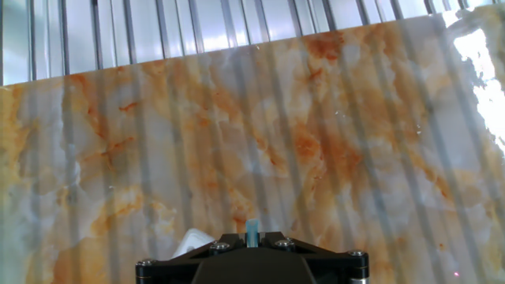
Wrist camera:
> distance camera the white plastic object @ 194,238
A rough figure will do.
about 31 centimetres
